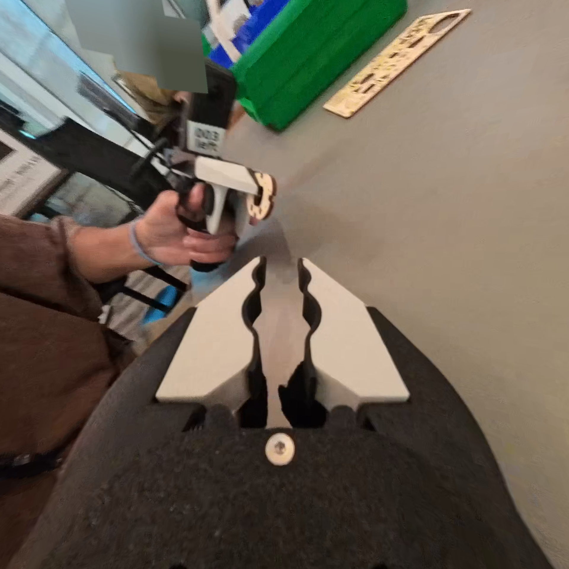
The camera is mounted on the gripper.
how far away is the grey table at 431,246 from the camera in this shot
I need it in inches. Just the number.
6.4

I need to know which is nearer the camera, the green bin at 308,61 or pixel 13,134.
green bin at 308,61

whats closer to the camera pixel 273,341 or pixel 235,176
pixel 235,176

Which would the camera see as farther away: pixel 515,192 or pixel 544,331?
pixel 515,192

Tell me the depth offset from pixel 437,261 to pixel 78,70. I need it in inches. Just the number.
135.8

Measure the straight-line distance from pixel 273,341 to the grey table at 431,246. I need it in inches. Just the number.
5.5

